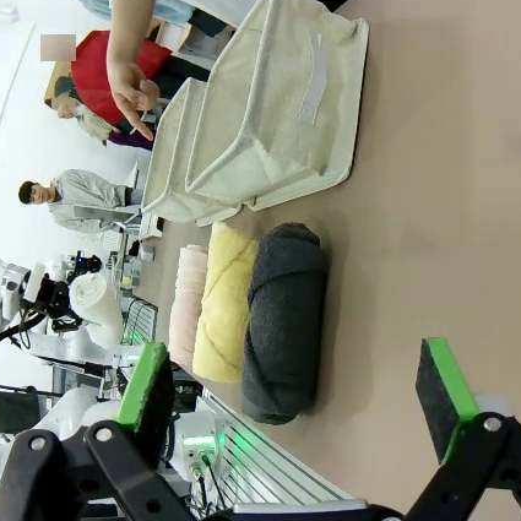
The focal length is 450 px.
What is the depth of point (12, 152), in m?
4.794
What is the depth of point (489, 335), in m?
0.295
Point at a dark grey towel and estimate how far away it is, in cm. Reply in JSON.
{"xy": [285, 325], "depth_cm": 44.7}
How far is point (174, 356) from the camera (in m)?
0.768
